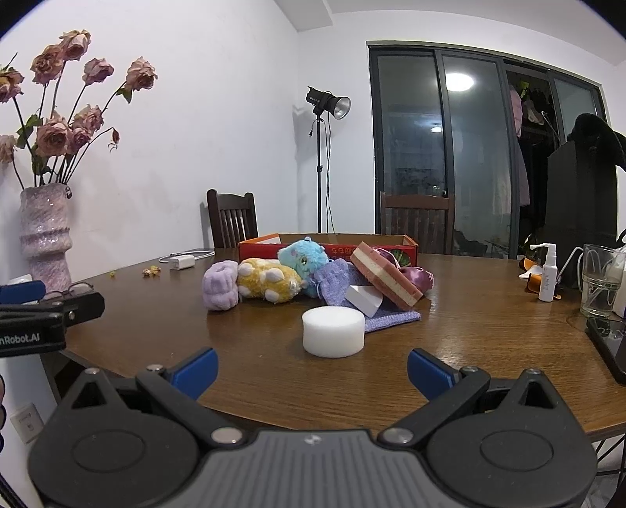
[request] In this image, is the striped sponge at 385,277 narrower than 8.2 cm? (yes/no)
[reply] Yes
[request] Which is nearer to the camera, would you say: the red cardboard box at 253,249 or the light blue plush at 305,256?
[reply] The light blue plush
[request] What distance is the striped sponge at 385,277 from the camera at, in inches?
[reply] 12.9 in
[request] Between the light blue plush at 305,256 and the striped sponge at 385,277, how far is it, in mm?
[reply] 137 mm
